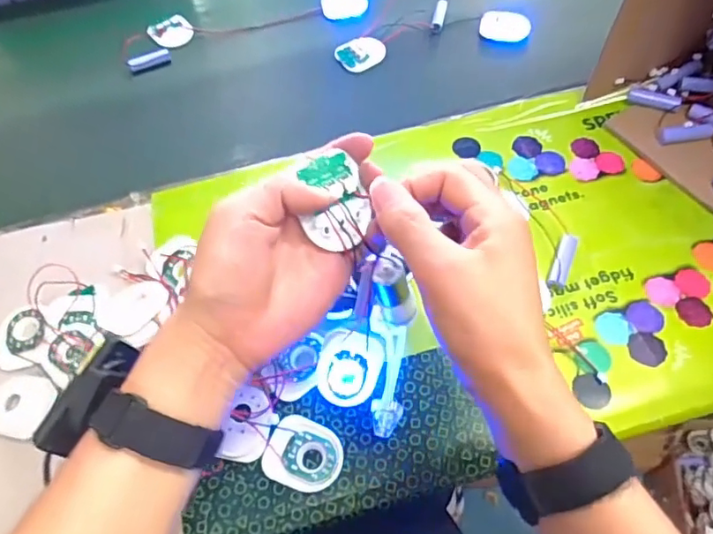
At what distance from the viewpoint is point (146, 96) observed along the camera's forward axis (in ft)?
2.297

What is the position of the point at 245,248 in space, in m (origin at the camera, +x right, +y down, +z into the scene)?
(-0.057, -0.009, 0.275)

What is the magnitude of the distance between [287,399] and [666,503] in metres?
0.922

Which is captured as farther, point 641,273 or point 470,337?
point 641,273

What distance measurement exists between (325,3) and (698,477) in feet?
3.444

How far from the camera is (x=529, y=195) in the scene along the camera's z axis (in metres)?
0.519

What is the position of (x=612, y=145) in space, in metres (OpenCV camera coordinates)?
(0.261, -0.124, 0.550)

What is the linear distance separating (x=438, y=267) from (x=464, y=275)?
0.043ft

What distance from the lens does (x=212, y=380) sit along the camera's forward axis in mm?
286

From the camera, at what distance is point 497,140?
55.3 centimetres

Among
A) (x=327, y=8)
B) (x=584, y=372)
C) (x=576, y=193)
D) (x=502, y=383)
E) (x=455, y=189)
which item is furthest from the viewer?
(x=327, y=8)

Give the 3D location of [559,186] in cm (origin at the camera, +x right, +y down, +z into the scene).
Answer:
(19.9, -7.8, 52.7)

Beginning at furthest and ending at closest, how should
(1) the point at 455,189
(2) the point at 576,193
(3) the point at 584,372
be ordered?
1. (2) the point at 576,193
2. (3) the point at 584,372
3. (1) the point at 455,189

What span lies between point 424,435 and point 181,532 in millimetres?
190

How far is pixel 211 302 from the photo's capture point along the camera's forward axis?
0.275 meters

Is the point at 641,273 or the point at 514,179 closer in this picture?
the point at 641,273

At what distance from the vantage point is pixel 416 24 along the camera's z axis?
2.271 ft

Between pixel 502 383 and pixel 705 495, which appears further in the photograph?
pixel 705 495

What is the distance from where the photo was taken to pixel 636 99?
566mm

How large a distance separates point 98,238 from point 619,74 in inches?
21.74

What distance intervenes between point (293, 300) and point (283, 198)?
0.060 metres

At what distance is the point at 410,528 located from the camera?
479mm

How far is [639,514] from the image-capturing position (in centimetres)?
24.1
